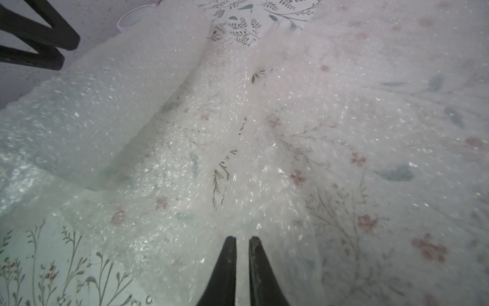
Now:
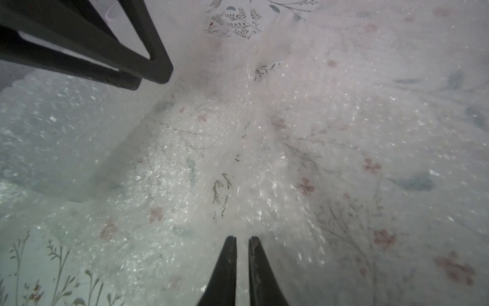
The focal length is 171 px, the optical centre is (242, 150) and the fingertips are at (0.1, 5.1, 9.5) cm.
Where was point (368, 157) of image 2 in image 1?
[354, 151]
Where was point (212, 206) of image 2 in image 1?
[213, 194]
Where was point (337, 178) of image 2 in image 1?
[326, 170]
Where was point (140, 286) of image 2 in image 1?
[147, 263]
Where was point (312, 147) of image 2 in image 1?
[305, 143]
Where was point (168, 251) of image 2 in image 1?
[172, 232]
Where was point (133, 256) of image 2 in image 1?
[140, 237]
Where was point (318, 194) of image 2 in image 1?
[309, 184]
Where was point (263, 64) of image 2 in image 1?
[262, 69]
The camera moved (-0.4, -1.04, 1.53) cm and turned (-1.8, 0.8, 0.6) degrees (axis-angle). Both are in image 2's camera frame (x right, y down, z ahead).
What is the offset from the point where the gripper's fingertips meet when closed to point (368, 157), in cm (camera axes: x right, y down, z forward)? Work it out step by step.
In image 1: (354, 151)
Lens distortion: small
With the camera's turn undone = (354, 151) rotated by (1.8, -0.8, -0.6) degrees = (351, 144)
Disparity in x = 351 − 368 = -17 px
Pixels from centre = 351 − 242 = 109 px
Depth = (focal length × move right − pixels from centre × move ahead) ÷ disparity = (171 × (-0.4) − 109 × 1.53) ÷ (-17) = (-68.4 − 166.77) ÷ (-17) = -235.17 ÷ (-17) = 13.8 cm
Right of the camera = (x − centre x) × depth ÷ focal length = (368 − 242) × 13.8 ÷ 171 = 10.2 cm
Down from the camera = (y − centre y) × depth ÷ focal length = (157 − 150) × 13.8 ÷ 171 = 0.6 cm
Offset = (right, down, depth) − fingertips = (10.2, 0.6, 13.8) − (0.1, 5.1, 9.5) = (10.1, -4.5, 4.3) cm
Between the fingers? no
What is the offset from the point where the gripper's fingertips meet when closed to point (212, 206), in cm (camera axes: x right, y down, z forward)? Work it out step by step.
In image 1: (213, 194)
Lens distortion: small
With the camera's turn undone = (213, 194) rotated by (1.8, -0.8, -0.6) degrees = (211, 189)
Disparity in y = 189 − 206 = -17 px
Pixels from centre = 189 − 150 = 39 px
Depth = (focal length × move down − pixels from centre × move ahead) ÷ disparity = (171 × (-1.04) − 39 × 1.53) ÷ (-17) = (-177.84 − 59.67) ÷ (-17) = -237.51 ÷ (-17) = 14.0 cm
Right of the camera ≈ -2.4 cm
Down from the camera ≈ 4.3 cm
Offset = (right, down, depth) − fingertips = (-2.4, 4.3, 14.0) − (0.1, 5.1, 9.5) = (-2.5, -0.8, 4.5) cm
Between the fingers? no
